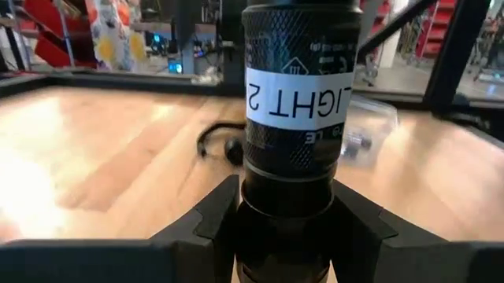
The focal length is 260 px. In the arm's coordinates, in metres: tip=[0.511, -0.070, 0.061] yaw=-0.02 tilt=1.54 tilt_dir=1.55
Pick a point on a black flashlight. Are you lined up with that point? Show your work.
Black flashlight: pixel (295, 118)
Spot straight below the gripper: below the picture
Gap right in the picture ≈ -0.002 m
Gap up in the picture ≈ -0.033 m, ignoring height (the point only appears above the landing spot because of the viewpoint)
Picture right, in the arm's axes = (cos(yaw), sin(yaw)) = (cos(-0.02), sin(-0.02)) = (1.000, -0.020)
Picture up, in the arm's axes = (-sin(yaw), cos(yaw)) = (0.020, 1.000)
Move = gap right · picture right + gap up · picture up = -0.002 · (1.000, -0.020) + (-0.033) · (0.020, 1.000) = (-0.003, -0.033) m
Goal = tip + move = (0.511, -0.070) + (-0.003, -0.033) = (0.508, -0.103) m
Length of the move = √((-0.003)² + (-0.033)²) = 0.033 m
Lined up (within 0.02 m)? 0.033 ≥ 0.02, so no
